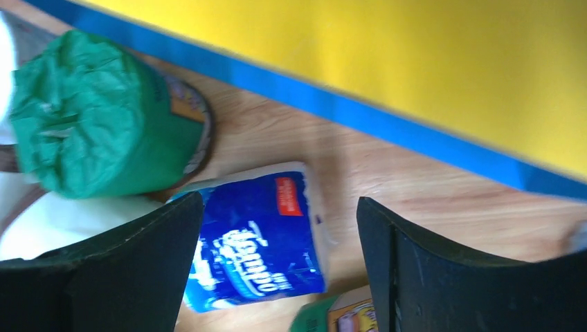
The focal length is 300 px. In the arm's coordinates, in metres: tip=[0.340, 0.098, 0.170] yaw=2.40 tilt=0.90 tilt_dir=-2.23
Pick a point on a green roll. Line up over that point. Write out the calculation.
Green roll: pixel (109, 144)
Spot straight below the gripper: (292, 191)
Gap right in the picture ≈ -0.121 m
Gap up in the picture ≈ 0.033 m
Picture right, in the arm's axes = (cos(yaw), sin(yaw)) = (cos(2.40), sin(2.40)) = (-0.737, 0.675)
Picture up, in the arm's axes = (-sin(yaw), cos(yaw)) = (-0.675, -0.737)
Move = gap right × picture right + gap up × picture up = -0.121 × (-0.737, 0.675) + 0.033 × (-0.675, -0.737) = (0.067, -0.106) m
Goal = tip + move = (0.340, 0.098) + (0.067, -0.106) = (0.407, -0.008) m
Length of the move = √(0.067² + (-0.106)²) = 0.125 m
Lined up already (within 0.02 m)? 0.125 ≥ 0.02, so no
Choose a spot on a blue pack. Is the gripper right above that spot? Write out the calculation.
Blue pack: pixel (262, 252)
Spot straight below the gripper: (292, 191)
Gap right in the picture ≈ -0.021 m
Gap up in the picture ≈ -0.041 m
Picture right, in the arm's axes = (cos(yaw), sin(yaw)) = (cos(2.40), sin(2.40)) = (-0.737, 0.675)
Picture up, in the arm's axes = (-sin(yaw), cos(yaw)) = (-0.675, -0.737)
Move = gap right × picture right + gap up × picture up = -0.021 × (-0.737, 0.675) + (-0.041) × (-0.675, -0.737) = (0.043, 0.016) m
Goal = tip + move = (0.340, 0.098) + (0.043, 0.016) = (0.383, 0.114) m
Length of the move = √(0.043² + 0.016²) = 0.046 m
Lined up (within 0.02 m)? 0.046 ≥ 0.02, so no
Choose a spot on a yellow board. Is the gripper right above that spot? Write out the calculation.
Yellow board: pixel (469, 65)
Spot straight below the gripper: (292, 191)
Gap right in the picture ≈ 0.097 m
Gap up in the picture ≈ 0.069 m
Picture right, in the arm's axes = (cos(yaw), sin(yaw)) = (cos(2.40), sin(2.40)) = (-0.737, 0.675)
Picture up, in the arm's axes = (-sin(yaw), cos(yaw)) = (-0.675, -0.737)
Move = gap right × picture right + gap up × picture up = 0.097 × (-0.737, 0.675) + 0.069 × (-0.675, -0.737) = (-0.118, 0.015) m
Goal = tip + move = (0.340, 0.098) + (-0.118, 0.015) = (0.222, 0.113) m
Length of the move = √((-0.118)² + 0.015²) = 0.119 m
Lined up (within 0.02 m)? 0.119 ≥ 0.02, so no
